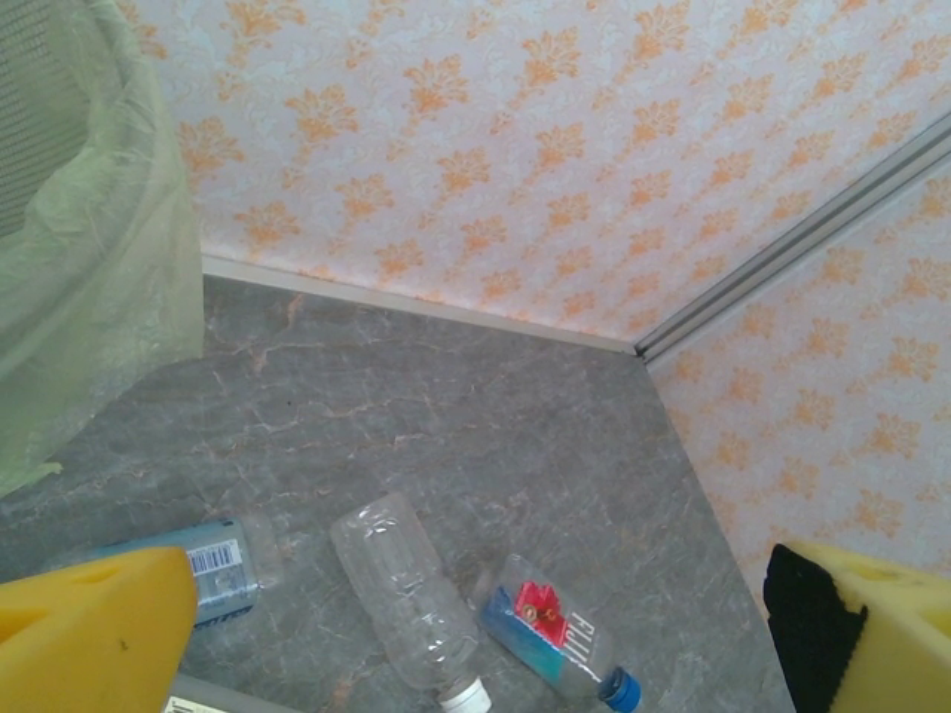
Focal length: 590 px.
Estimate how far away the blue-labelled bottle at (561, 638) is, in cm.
46.7
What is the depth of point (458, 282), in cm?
69.0
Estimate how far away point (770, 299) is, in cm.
81.2
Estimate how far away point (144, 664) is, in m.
0.084
